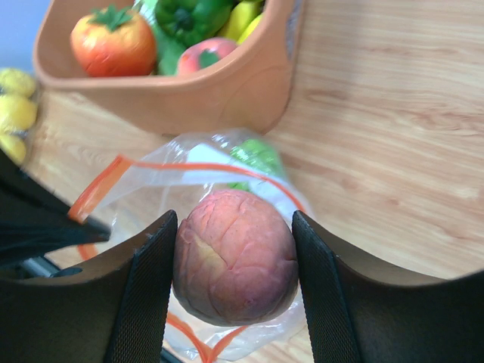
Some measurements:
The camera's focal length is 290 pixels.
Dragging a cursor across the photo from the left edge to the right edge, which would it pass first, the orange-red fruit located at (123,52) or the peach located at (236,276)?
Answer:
the orange-red fruit
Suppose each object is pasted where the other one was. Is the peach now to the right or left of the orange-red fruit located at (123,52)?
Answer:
left
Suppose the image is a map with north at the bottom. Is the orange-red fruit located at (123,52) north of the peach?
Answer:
no
